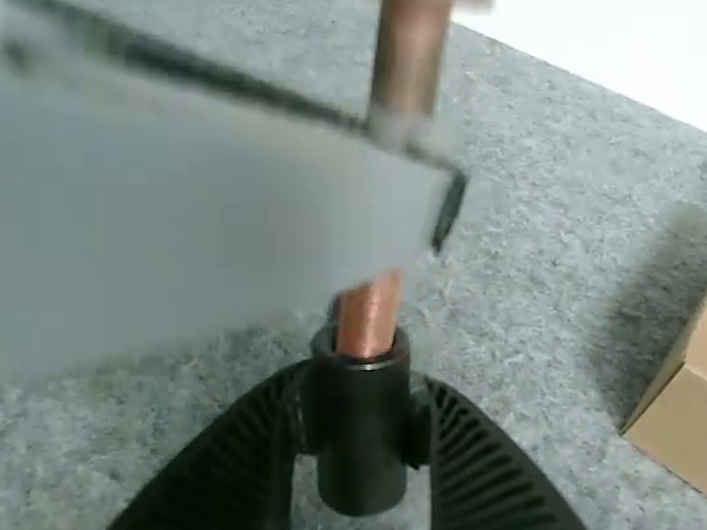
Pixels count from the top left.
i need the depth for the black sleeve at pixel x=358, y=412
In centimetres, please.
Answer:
About 10.3 cm
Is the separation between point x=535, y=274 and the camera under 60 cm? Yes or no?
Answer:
Yes
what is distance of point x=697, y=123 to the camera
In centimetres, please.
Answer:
About 40.5 cm
